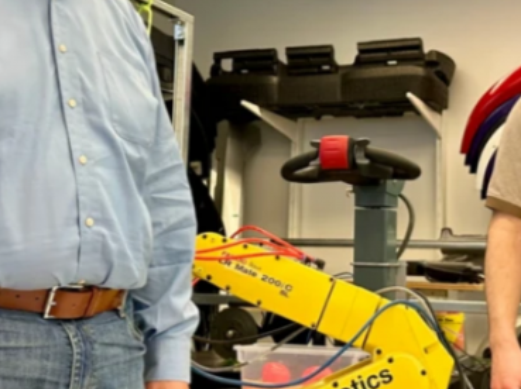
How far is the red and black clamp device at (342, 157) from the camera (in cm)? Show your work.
Endpoints: (282, 165), (421, 172)
Physical span ≈ 35.1 cm
Span in the image = √((421 - 282)² + (172 - 165)²) = 139 px
Focal length ≈ 860 px
Depth = focal length × physical span / span in the image = 860 × 35.1 / 139 = 217.2 cm
